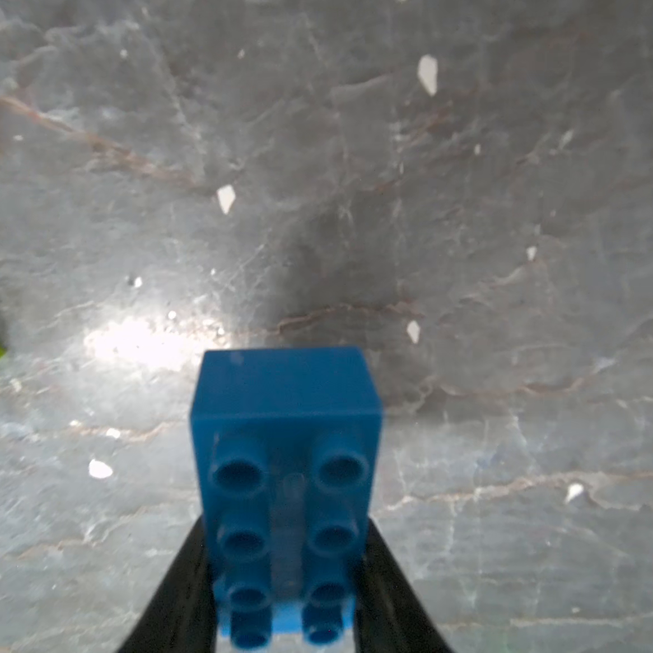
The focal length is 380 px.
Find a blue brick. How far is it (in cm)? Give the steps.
Location: (287, 409)
Edge pixels: (202, 501), (369, 496)
Size in pixels = √((369 − 202)² + (501 − 496)²) = 167 px
True size ≈ 2.9 cm
Depth = focal length × true size ÷ size in pixels = 380 × 2.9 ÷ 167 = 6.6 cm
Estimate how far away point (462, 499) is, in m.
0.127
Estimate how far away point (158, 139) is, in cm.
8.7
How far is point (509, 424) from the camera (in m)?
0.114
